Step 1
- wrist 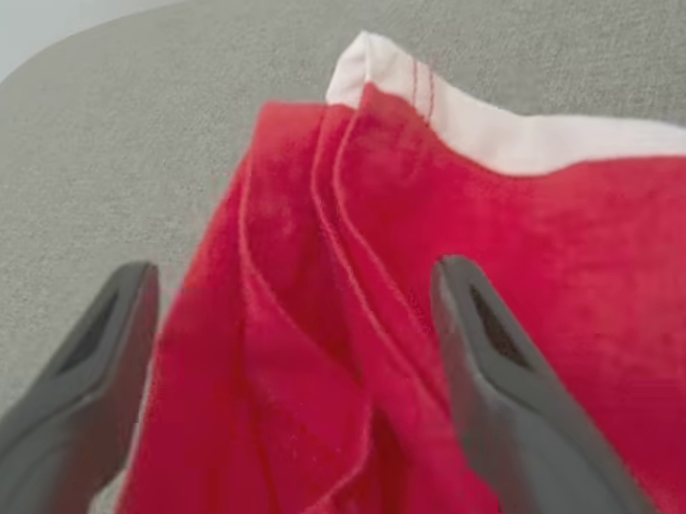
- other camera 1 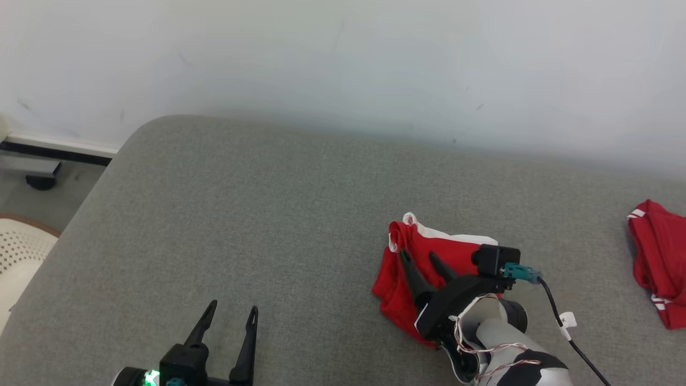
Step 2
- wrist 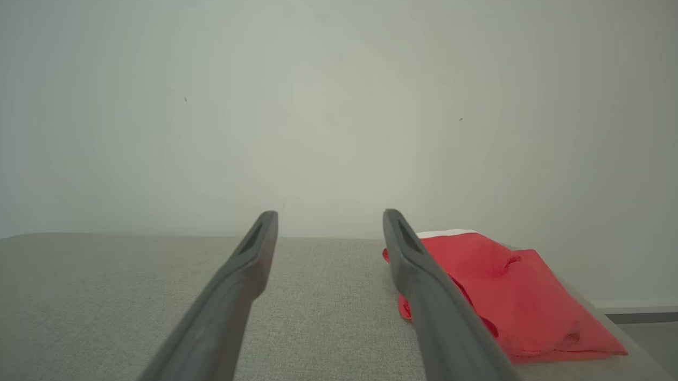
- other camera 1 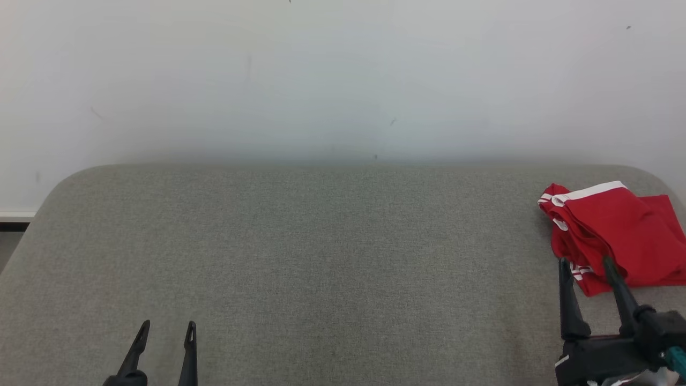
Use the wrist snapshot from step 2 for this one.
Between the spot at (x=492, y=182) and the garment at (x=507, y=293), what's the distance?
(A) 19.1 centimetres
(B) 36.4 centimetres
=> (B) 36.4 centimetres
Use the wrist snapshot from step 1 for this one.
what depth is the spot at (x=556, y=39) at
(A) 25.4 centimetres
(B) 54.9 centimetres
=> (A) 25.4 centimetres
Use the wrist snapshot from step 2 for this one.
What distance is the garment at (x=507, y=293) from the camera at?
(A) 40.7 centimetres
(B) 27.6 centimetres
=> (B) 27.6 centimetres
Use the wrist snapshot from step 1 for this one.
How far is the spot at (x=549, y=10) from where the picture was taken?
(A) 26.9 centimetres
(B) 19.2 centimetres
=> (A) 26.9 centimetres
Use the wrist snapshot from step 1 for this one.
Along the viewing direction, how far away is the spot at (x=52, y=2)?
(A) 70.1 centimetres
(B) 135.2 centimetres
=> (A) 70.1 centimetres
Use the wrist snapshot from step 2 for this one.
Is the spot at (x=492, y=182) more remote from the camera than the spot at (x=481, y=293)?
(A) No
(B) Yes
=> (B) Yes
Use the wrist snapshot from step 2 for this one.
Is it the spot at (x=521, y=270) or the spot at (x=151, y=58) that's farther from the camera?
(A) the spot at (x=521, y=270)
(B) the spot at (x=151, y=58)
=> (B) the spot at (x=151, y=58)
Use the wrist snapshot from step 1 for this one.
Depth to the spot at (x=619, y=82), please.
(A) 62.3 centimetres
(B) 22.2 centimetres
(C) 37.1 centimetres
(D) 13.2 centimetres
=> (B) 22.2 centimetres
